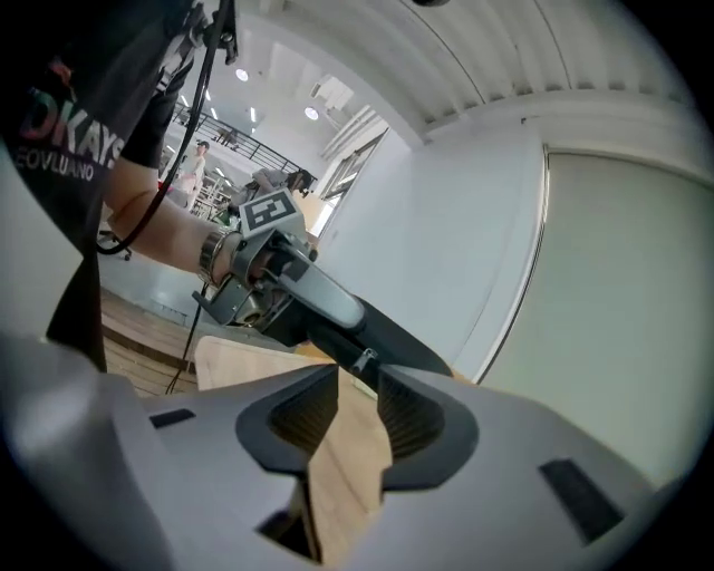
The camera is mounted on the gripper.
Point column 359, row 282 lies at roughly 130.8 cm from the camera.
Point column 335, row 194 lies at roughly 356.3 cm from the camera.
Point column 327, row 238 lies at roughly 219.9 cm from the camera.
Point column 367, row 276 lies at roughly 127.2 cm from the camera.
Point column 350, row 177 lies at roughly 345.0 cm from the camera.
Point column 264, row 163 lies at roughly 379.8 cm from the camera.
